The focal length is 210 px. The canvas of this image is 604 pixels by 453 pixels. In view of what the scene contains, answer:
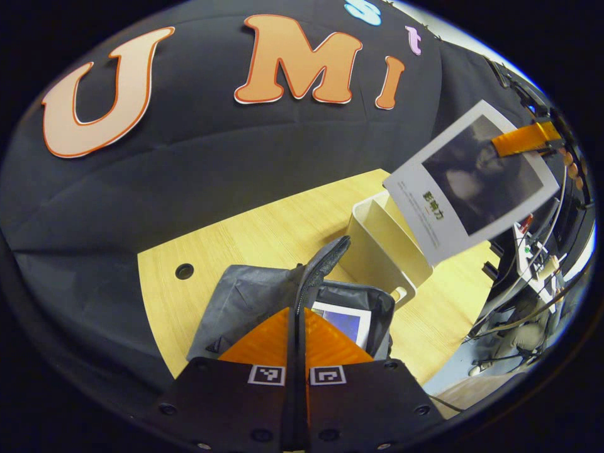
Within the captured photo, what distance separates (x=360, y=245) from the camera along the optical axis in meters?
0.438

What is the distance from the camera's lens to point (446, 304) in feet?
1.382

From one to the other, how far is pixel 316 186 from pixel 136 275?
0.754 metres

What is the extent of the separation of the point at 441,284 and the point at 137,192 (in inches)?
34.07

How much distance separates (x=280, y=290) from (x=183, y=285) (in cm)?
26.0

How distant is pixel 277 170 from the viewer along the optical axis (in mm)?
600

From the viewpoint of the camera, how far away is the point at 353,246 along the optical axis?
46.5 centimetres

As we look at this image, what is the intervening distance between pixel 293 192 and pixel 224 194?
0.890ft

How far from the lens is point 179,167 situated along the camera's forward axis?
0.391 m

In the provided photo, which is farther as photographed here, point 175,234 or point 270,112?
point 175,234

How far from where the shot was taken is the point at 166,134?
0.309m

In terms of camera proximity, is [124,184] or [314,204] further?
[314,204]

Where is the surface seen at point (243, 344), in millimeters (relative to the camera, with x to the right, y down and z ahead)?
(-30, 72, 87)

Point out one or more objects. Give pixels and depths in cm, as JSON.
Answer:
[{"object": "tabletop", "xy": [268, 233], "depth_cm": 60.2}]

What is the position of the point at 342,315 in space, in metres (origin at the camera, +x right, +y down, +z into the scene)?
(0.086, 0.207, 0.371)

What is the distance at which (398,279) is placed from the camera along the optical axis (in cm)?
36.9

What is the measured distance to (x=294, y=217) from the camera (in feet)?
2.169

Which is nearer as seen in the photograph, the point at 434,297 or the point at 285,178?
the point at 434,297
